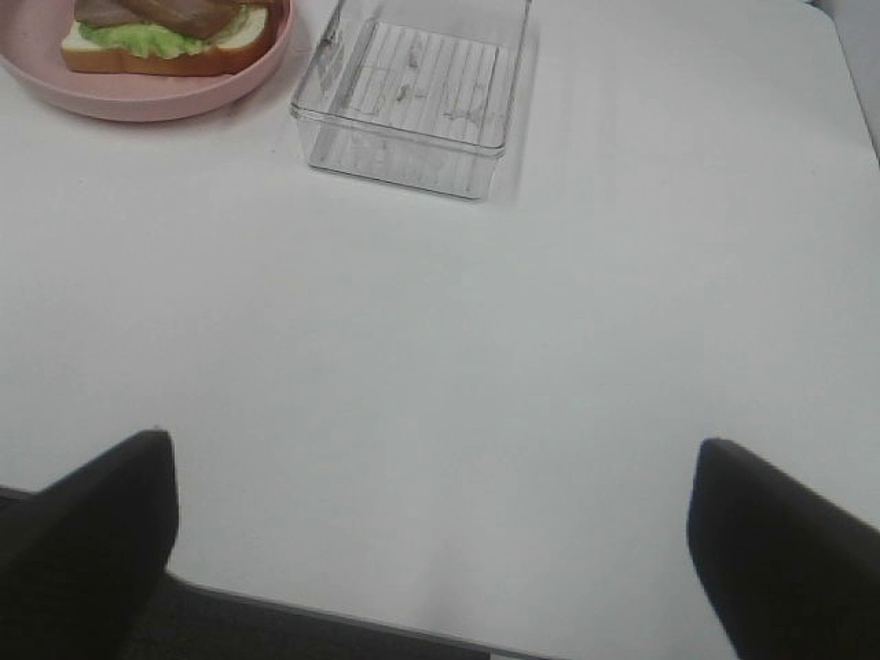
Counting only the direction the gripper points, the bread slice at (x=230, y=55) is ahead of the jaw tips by 40.1 centimetres.
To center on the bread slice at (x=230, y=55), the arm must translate left.
